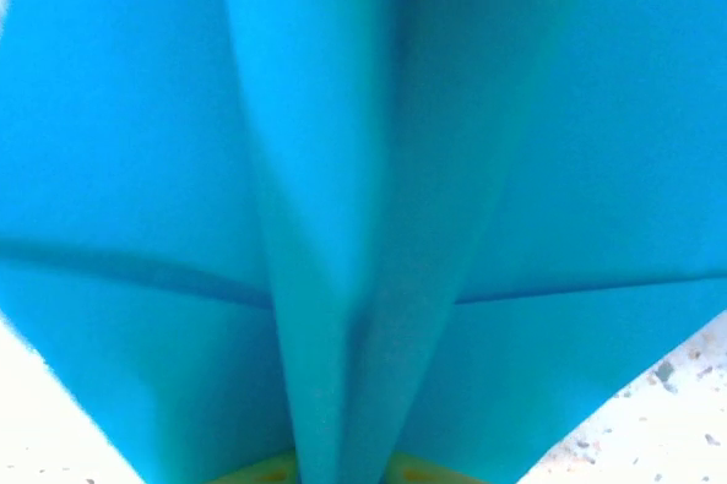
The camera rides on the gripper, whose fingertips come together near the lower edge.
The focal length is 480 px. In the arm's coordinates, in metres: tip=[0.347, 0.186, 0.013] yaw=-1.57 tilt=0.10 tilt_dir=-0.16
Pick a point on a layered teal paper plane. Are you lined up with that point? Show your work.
Layered teal paper plane: pixel (347, 229)
Going straight down, the gripper lands at: (343, 473)
Gap right in the picture ≈ 0.001 m
Gap up in the picture ≈ 0.050 m
Picture right, in the arm's axes = (cos(yaw), sin(yaw)) = (cos(-1.57), sin(-1.57)) = (0.001, -1.000)
Picture up, in the arm's axes = (-sin(yaw), cos(yaw)) = (1.000, 0.001)
Move = gap right * picture right + gap up * picture up = 0.001 * (0.001, -1.000) + 0.050 * (1.000, 0.001) = (0.050, -0.001) m
Target = tip + move = (0.347, 0.186) + (0.050, -0.001) = (0.397, 0.185) m
Distance to move = sqrt(0.050^2 + (-0.001)^2) = 0.050 m
Lined up (within 0.02 m)? 0.050 >= 0.02, so no
